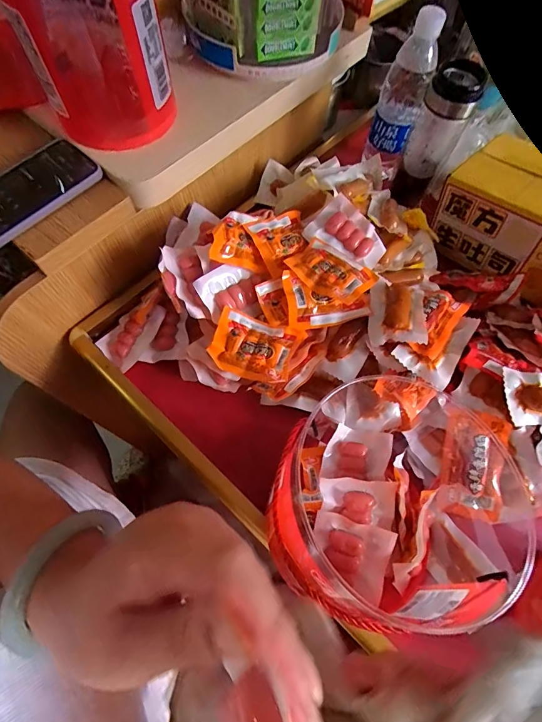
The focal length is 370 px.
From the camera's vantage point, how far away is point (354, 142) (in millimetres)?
653

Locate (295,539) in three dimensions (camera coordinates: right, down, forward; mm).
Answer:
(20, 143, 295)

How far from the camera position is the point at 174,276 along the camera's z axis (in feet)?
1.325

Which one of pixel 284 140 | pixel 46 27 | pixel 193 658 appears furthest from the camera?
pixel 284 140

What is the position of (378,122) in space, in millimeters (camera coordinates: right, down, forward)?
(160, -355, 547)

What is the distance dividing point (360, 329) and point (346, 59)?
1.437ft

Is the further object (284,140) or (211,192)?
(284,140)

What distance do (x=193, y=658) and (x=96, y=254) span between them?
40.7 cm

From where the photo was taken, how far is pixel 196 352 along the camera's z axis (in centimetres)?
43.1

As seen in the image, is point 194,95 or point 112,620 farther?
point 194,95

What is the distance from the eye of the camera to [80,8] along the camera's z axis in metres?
0.412

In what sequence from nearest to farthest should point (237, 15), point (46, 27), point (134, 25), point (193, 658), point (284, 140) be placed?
point (193, 658) < point (134, 25) < point (46, 27) < point (237, 15) < point (284, 140)

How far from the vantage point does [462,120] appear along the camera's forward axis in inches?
18.20

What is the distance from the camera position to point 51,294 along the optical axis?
0.406 m

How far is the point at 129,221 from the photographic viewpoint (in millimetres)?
427

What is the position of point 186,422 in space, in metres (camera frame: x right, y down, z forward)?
(-0.105, 0.077, 0.458)

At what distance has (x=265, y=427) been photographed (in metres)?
0.447

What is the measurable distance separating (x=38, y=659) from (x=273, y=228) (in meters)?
0.421

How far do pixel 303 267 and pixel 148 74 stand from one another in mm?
248

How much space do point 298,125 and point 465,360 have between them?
1.447ft

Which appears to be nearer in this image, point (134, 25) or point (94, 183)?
point (134, 25)

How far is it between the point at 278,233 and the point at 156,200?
0.490 feet

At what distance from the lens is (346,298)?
40.0 centimetres
